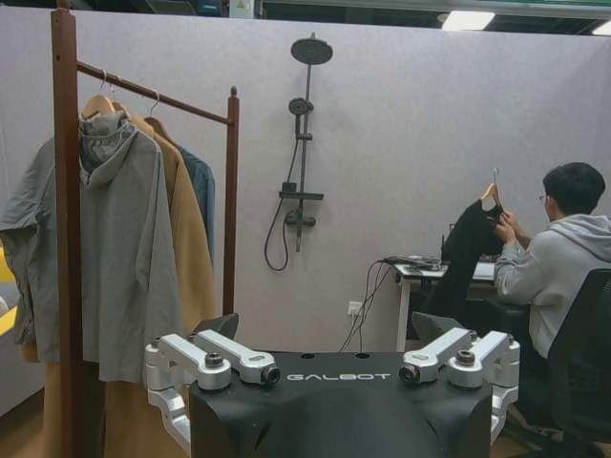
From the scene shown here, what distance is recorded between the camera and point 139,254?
34.09 inches

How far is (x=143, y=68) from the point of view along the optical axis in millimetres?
2233

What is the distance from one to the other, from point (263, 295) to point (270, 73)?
134.8 cm

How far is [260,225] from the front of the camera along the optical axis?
232.8 centimetres

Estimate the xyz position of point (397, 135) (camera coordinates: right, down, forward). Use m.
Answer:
(0.545, -0.591, 2.254)

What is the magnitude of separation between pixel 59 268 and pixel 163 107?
1595 mm

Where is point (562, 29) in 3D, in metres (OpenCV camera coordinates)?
(3.057, -2.456, 4.449)

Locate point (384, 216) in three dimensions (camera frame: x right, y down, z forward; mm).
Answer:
(475, -112, 2310)

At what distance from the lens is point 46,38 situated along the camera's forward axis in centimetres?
224.2

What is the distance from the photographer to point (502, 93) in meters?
2.209

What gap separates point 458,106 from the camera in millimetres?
2226

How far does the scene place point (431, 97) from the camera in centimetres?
222.4

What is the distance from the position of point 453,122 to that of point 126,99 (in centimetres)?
195.7

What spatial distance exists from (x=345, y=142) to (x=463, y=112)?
0.726 metres

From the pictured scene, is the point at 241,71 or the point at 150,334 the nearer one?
the point at 150,334

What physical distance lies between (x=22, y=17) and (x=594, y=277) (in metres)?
3.100

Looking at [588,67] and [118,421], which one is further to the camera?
[588,67]

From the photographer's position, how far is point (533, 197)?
2.275 metres

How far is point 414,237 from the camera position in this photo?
7.615 ft

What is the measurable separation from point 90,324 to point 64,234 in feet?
0.785

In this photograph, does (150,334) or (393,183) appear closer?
(150,334)
